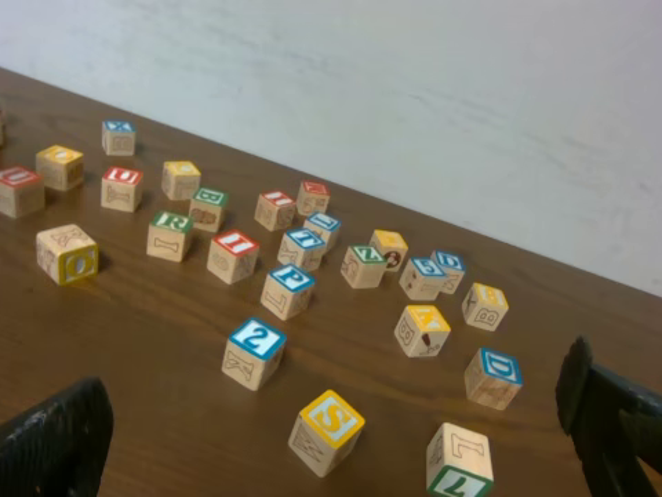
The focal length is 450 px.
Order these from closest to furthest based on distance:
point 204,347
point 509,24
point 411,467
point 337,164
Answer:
point 411,467 < point 204,347 < point 509,24 < point 337,164

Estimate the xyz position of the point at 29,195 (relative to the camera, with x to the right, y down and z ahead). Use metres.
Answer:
(-0.252, -0.044, 0.369)

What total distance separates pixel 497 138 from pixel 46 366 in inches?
20.41

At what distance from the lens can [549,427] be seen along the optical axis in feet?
1.150

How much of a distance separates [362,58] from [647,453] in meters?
0.538

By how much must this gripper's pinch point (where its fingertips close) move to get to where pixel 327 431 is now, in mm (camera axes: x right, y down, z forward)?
(-1, 69, 159)

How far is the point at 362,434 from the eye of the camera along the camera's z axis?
29.4 cm

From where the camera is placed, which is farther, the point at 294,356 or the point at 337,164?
the point at 337,164

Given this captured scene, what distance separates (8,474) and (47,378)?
0.236 meters

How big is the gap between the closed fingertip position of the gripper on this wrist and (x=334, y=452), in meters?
0.172

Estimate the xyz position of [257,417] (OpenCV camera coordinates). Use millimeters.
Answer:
(-46, 106, 281)

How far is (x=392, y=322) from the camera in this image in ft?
1.316

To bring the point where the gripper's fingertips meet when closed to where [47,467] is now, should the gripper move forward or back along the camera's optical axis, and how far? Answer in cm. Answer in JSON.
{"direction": "back", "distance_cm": 2.5}

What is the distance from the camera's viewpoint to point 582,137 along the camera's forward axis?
537 mm

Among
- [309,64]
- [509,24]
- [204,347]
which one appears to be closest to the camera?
[204,347]

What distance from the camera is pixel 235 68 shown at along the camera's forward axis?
0.573 m

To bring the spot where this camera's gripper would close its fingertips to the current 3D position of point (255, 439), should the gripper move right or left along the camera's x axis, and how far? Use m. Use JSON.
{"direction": "left", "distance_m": 0.044}

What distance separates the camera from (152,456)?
242 millimetres

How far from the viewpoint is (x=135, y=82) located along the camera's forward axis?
0.606 m

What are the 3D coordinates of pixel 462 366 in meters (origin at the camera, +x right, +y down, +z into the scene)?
(0.111, 0.100, 0.379)

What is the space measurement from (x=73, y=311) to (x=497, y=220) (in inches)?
19.96

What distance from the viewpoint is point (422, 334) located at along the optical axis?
1.166 ft

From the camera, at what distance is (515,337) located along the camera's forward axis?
0.438 meters

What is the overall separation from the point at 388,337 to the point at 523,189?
0.318m

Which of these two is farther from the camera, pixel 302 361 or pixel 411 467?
pixel 302 361

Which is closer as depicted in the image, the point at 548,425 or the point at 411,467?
the point at 411,467

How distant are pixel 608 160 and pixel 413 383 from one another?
1.309ft
